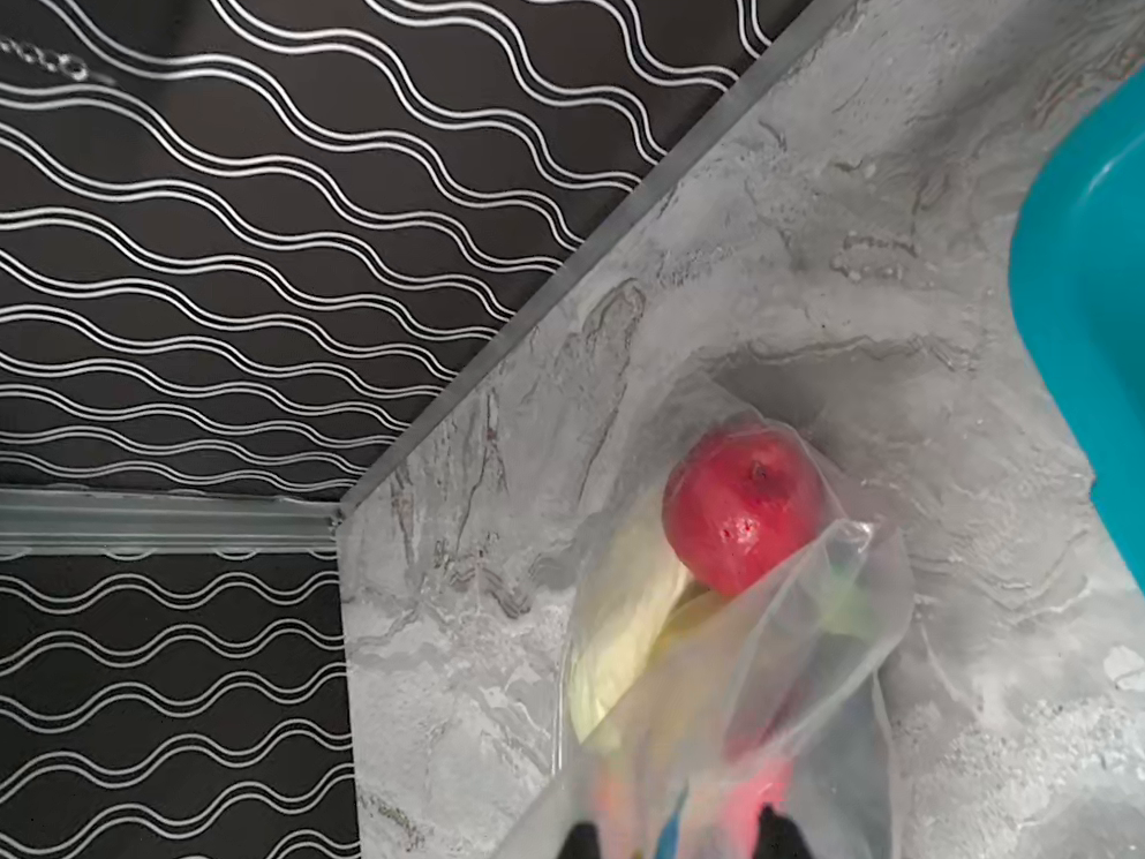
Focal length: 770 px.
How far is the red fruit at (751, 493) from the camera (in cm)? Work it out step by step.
True size ~ 6.3 cm
Opposite edges: (674, 552), (805, 452)
Size in pixels = sqrt((805 - 674)**2 + (552 - 452)**2) = 165 px
Distance from the camera = focal length * true size / size in pixels = 770 * 6.3 / 165 = 29.4 cm
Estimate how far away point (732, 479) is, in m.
0.291
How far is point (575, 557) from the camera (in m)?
0.436
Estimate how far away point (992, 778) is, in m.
0.263
